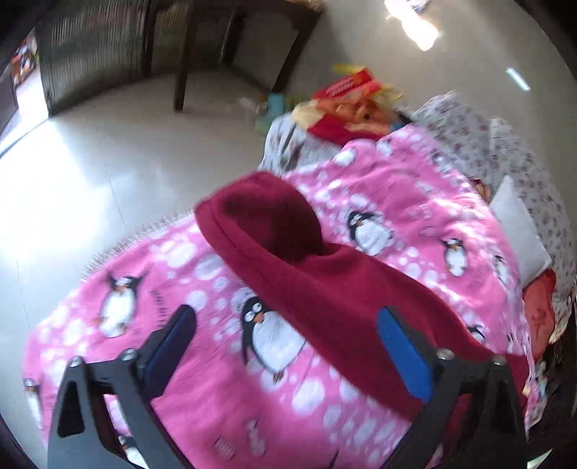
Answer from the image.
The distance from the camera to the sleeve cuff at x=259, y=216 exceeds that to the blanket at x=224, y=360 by 28 mm.
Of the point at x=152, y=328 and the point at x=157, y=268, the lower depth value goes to the point at x=152, y=328.
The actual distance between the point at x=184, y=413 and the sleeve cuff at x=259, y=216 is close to 141 mm.
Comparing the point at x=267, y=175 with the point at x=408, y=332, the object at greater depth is the point at x=267, y=175.
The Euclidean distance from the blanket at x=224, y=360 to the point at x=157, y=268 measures 87 mm.
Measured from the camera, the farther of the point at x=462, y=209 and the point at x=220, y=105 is the point at x=220, y=105.
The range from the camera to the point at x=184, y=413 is 93 mm.
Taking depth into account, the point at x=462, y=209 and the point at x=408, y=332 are 289 mm apart.
